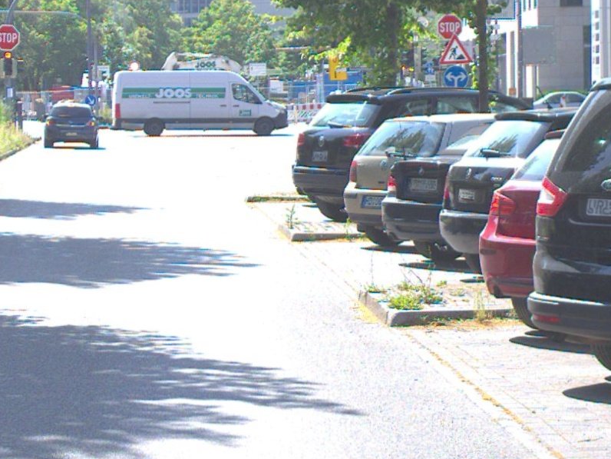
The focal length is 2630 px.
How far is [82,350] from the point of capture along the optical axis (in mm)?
15414

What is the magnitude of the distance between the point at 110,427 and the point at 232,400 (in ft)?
4.09

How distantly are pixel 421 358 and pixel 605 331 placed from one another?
1437 millimetres

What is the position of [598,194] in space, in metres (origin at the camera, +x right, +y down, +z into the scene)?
(1.50, -0.18, 13.53)

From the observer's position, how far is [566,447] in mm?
11427

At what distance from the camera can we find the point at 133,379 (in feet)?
45.8

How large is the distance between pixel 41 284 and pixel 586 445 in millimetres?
9669

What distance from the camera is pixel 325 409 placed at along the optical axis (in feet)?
41.7

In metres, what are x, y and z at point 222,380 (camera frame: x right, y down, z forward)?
(-0.44, 0.80, 14.03)

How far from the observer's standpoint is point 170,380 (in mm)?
14078

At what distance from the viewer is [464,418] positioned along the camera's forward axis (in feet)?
41.2

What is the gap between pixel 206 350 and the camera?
15664mm

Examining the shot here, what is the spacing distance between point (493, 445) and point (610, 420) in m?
0.95

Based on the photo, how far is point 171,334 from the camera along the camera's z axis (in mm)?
16637

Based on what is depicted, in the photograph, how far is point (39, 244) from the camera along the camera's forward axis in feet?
84.3

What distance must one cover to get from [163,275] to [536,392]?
857 cm

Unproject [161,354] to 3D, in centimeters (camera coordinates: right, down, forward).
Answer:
(-84, 72, 1537)
